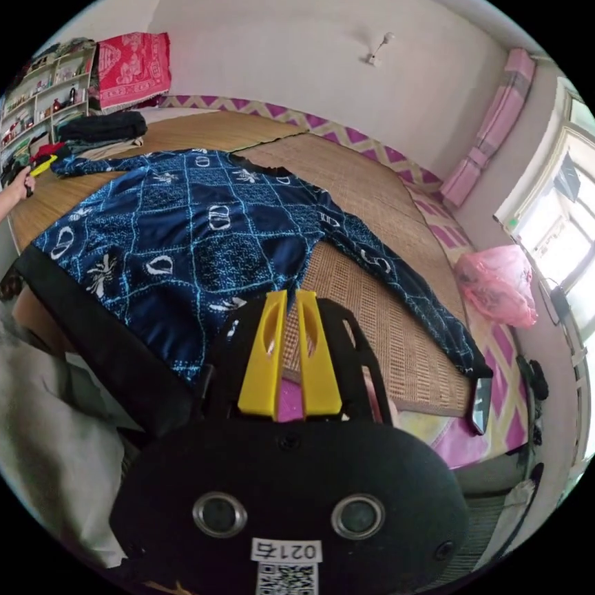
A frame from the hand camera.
- How far is pixel (450,255) from me, looking through this camera, in meters? Tell me briefly.
- From where the picture was taken, pixel (450,255) is about 1.22 m away.
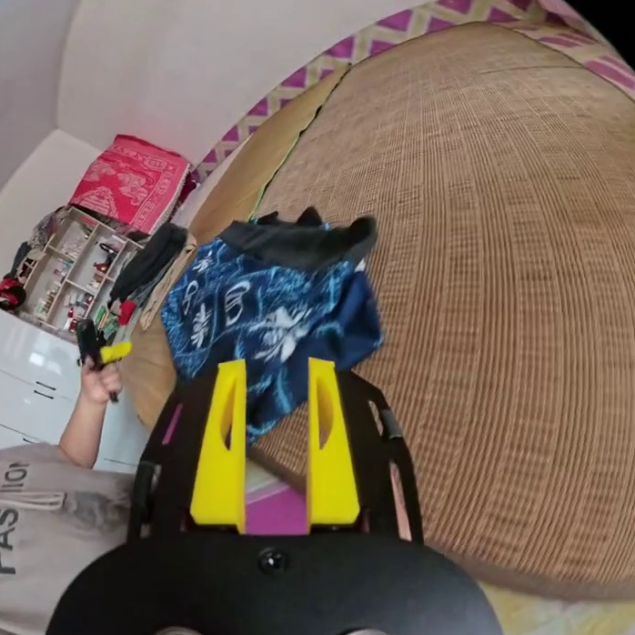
- How far is pixel (134,228) from me, looking through this camera, in meters? Tell me briefly.
- From where the picture was taken, pixel (134,228) is about 3.65 m away.
